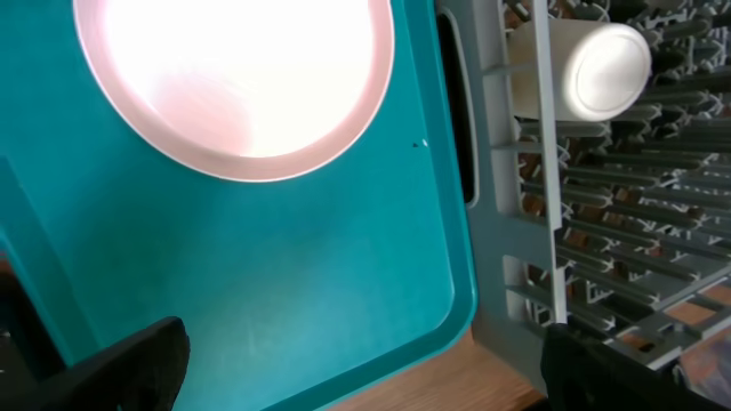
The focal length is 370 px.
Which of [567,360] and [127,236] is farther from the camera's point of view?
[127,236]

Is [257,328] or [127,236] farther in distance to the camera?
[257,328]

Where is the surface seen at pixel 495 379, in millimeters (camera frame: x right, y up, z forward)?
(137, -184, 393)

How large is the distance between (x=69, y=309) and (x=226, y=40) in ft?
0.657

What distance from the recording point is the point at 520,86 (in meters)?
0.243

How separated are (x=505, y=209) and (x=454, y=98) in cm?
9.6

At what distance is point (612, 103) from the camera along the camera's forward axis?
231 millimetres

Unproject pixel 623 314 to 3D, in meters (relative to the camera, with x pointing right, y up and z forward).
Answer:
(0.256, -0.108, 0.367)

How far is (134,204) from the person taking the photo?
0.241 meters

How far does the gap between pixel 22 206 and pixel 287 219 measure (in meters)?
0.157

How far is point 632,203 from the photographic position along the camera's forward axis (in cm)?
36.3

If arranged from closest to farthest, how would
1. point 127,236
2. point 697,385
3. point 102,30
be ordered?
point 102,30 < point 127,236 < point 697,385

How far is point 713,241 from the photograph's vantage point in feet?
1.265

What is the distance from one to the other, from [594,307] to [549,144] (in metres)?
0.170

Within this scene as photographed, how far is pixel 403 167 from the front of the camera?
0.305 m

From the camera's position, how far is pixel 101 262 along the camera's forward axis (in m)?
0.241

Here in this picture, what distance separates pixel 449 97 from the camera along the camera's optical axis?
0.297 metres

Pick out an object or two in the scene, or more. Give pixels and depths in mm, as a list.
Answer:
- rack wall (537, 263): 262 mm
- dish (234, 80): 245 mm
